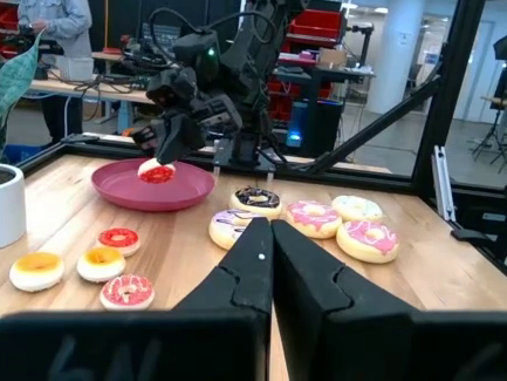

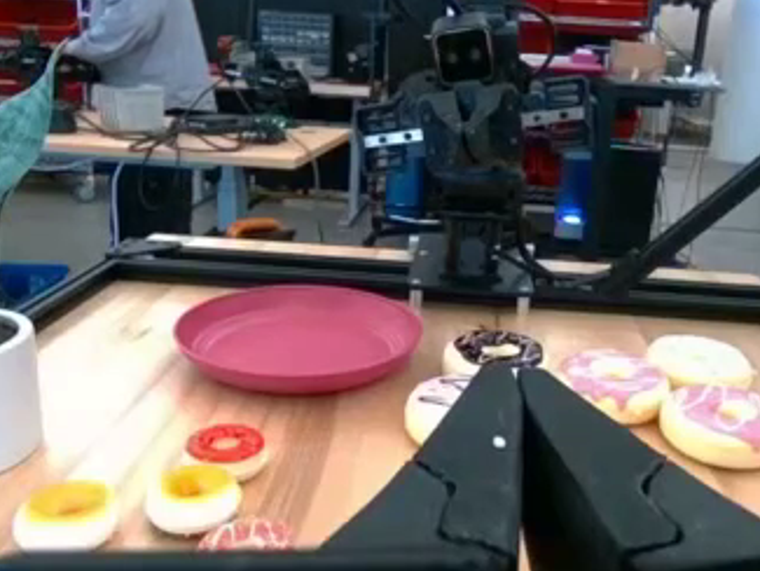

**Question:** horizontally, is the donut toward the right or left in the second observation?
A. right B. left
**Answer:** A

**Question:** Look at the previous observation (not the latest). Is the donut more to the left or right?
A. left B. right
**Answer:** B

